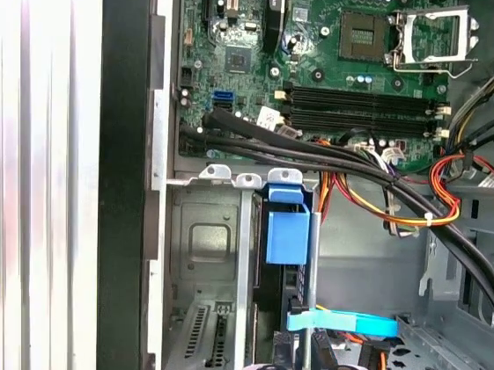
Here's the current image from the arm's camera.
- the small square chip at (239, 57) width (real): 2.1 cm
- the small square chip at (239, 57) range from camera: 30.1 cm
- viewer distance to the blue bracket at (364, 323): 17.4 cm
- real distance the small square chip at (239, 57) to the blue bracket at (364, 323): 24.1 cm
